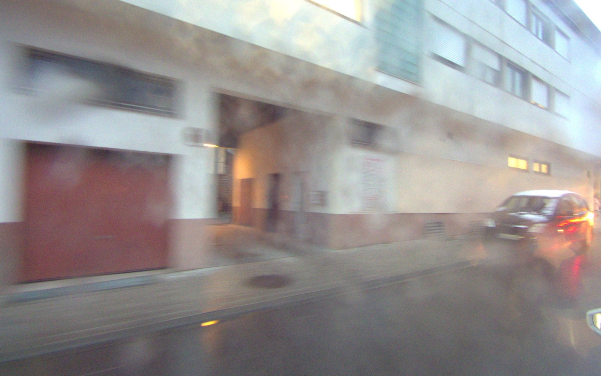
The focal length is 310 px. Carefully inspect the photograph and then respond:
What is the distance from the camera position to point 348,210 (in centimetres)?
844

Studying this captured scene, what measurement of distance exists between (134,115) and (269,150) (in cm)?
616

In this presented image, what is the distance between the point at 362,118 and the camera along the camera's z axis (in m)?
8.64

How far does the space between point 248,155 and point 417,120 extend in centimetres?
668

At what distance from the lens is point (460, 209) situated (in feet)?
37.8

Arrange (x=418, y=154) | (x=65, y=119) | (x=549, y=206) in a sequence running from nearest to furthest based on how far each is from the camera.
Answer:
(x=65, y=119), (x=549, y=206), (x=418, y=154)

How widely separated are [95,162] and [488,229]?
9516 mm

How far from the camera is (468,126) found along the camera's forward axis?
39.1ft

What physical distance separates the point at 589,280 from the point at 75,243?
31287 mm

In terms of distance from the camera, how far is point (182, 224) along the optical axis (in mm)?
5909

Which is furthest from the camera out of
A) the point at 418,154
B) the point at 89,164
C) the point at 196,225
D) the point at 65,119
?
the point at 418,154

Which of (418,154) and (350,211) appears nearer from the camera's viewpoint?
(350,211)

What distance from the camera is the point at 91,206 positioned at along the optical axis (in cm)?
531

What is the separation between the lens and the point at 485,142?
497 inches

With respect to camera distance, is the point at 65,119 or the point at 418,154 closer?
the point at 65,119

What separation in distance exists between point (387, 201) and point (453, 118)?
14.8ft

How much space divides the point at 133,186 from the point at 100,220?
2.51ft

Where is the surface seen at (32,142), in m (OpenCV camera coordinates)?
(-4.18, -0.72, 4.77)

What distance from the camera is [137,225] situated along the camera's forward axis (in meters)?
5.72

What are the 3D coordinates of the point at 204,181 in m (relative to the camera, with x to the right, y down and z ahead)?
(-1.95, -0.17, 6.10)

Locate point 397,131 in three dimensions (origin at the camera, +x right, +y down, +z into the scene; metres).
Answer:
(2.95, -1.75, 9.59)

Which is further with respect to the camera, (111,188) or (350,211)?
(350,211)

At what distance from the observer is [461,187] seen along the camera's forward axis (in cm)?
1152
